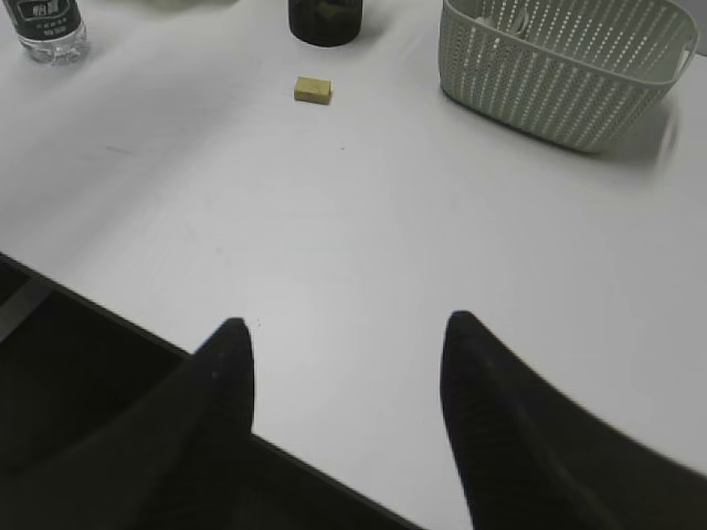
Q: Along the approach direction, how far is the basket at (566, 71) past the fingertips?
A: 34.4 cm in the pointing direction.
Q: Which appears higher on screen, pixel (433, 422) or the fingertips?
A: In the image, the fingertips appear higher than pixel (433, 422).
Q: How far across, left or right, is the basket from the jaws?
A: Roughly 17.6 cm to the right for the basket.
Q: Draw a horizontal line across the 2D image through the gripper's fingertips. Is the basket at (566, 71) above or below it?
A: The basket at (566, 71) appears above the gripper's fingertips in the 2D image.
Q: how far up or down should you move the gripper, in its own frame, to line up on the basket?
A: Around 2.0 cm up, I think.
